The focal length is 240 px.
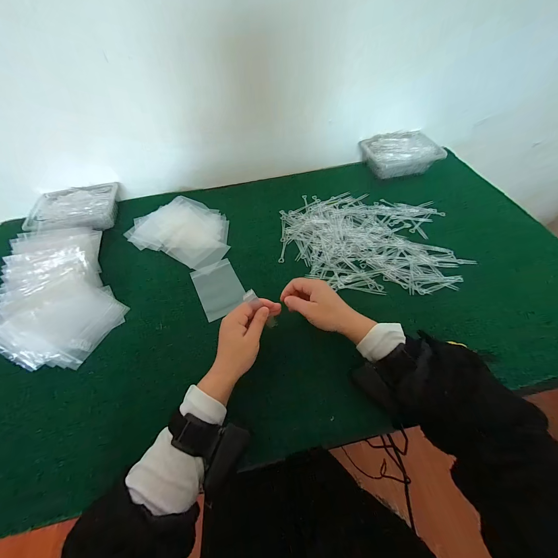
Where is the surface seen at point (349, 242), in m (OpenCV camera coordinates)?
(0.146, -0.076, 0.509)

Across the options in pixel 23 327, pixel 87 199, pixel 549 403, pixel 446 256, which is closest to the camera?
pixel 23 327

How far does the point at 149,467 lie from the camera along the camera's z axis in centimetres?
26.7

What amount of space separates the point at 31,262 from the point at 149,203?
11.28 inches

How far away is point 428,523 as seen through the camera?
0.419 meters

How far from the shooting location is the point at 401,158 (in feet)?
1.921

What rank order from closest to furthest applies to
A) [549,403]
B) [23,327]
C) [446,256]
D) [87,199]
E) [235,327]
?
[235,327] → [23,327] → [446,256] → [87,199] → [549,403]

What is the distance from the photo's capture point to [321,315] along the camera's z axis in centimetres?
34.9

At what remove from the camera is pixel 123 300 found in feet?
1.482

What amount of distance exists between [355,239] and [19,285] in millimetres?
609

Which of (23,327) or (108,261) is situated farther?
(108,261)

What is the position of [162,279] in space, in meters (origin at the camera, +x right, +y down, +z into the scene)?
(-0.227, 0.000, 0.478)

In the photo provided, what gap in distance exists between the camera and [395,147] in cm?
59.8

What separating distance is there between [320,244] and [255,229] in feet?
0.496

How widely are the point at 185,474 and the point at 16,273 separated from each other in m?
0.443

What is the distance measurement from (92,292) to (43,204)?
303 mm

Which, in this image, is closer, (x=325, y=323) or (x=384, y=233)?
(x=325, y=323)

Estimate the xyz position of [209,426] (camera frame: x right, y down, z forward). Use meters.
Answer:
(-0.085, 0.180, 0.299)

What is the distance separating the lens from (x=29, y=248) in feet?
1.488

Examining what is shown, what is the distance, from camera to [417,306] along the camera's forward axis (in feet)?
1.405

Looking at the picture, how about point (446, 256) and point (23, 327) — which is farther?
point (446, 256)

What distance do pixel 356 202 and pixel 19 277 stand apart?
0.677 m

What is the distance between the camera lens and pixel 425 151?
1.929 ft
